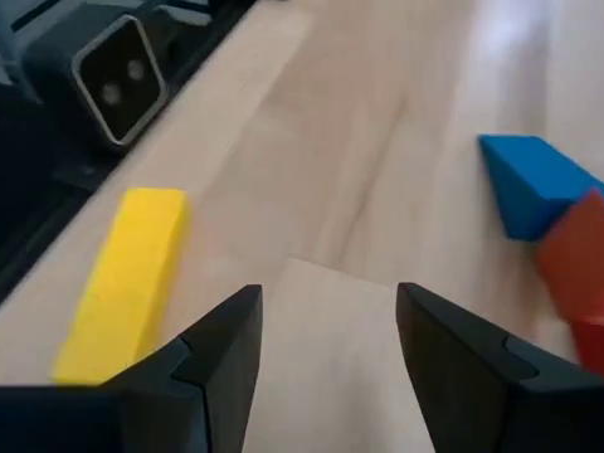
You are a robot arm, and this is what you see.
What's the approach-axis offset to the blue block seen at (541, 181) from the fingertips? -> 5.5 cm.
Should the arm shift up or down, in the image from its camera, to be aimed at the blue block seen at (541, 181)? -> Up.
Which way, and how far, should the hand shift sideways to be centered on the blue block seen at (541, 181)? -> 8.4 cm right.
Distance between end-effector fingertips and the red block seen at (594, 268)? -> 9.0 cm.
